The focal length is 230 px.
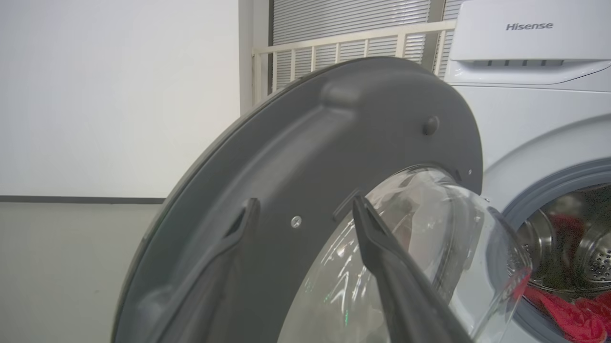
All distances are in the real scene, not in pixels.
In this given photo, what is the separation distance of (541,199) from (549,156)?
0.068 m

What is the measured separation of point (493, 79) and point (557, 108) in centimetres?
9.0

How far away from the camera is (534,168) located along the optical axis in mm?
340

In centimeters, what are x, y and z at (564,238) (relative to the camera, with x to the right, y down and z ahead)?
(44.2, 11.9, 37.4)

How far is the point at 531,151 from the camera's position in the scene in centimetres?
33.7

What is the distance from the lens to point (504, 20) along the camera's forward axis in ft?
1.064

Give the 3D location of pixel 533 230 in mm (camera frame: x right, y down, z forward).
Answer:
(390, 107, 383)

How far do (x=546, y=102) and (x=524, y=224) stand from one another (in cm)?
20.5

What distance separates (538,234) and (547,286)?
0.110 metres

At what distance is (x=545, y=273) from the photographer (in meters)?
0.399

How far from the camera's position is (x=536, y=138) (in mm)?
323

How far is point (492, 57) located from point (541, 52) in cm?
5.7

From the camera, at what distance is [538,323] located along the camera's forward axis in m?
0.386

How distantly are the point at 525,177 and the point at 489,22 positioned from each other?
244 millimetres

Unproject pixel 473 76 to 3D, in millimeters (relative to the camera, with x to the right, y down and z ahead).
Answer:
(265, -145, 360)

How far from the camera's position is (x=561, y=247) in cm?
37.8

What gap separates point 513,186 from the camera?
360 millimetres

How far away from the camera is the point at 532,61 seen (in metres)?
0.314
